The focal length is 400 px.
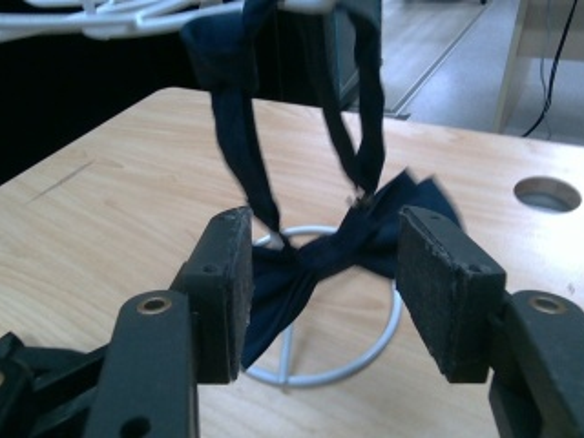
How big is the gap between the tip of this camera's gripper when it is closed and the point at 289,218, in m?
0.241

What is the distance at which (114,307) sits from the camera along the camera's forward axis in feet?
1.006

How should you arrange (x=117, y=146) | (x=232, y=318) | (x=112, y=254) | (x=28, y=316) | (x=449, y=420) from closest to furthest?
(x=232, y=318) < (x=449, y=420) < (x=28, y=316) < (x=112, y=254) < (x=117, y=146)

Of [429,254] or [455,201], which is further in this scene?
[455,201]

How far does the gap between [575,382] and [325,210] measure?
0.303 metres

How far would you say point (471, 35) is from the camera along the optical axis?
225.3 centimetres

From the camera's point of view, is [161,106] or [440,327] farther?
[161,106]

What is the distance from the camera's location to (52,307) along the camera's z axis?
12.47 inches

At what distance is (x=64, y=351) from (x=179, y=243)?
12.4cm

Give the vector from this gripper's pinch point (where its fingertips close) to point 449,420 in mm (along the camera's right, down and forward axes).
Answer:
(76, 103, 101)

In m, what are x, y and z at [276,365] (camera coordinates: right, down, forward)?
(-0.010, 0.093, 0.251)

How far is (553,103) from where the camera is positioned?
1596 millimetres

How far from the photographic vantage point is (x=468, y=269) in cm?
7.1

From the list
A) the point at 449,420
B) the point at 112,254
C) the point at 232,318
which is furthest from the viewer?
the point at 112,254

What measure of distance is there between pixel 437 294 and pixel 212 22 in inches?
3.46

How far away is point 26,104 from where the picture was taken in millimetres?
853

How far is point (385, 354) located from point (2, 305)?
308 mm

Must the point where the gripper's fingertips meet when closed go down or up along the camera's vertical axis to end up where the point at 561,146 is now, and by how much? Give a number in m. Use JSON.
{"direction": "up", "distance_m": 0.075}

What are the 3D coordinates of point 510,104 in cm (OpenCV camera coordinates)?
(80.5, -42.1, 144.8)

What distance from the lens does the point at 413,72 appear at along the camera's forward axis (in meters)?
2.012

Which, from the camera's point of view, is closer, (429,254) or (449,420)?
(429,254)

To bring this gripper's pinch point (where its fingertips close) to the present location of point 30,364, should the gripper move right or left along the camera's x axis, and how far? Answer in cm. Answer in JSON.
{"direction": "left", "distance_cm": 17.5}

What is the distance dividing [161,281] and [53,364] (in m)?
0.093

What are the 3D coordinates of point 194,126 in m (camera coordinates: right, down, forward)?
(-0.126, -0.119, 0.514)

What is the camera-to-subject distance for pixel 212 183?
0.412 metres

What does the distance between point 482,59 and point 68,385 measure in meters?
2.343

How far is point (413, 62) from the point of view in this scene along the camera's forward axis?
6.888 ft
